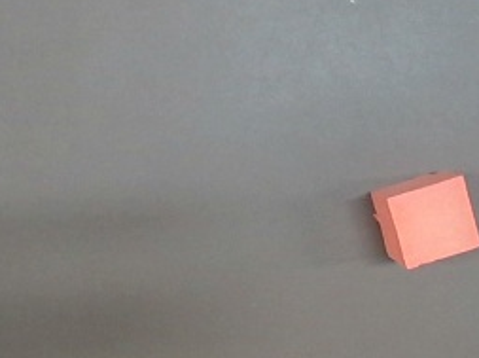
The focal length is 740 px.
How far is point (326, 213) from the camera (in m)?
0.63
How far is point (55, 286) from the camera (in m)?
0.63
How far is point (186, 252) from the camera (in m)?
0.63
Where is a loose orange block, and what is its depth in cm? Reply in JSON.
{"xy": [425, 220], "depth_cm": 56.8}
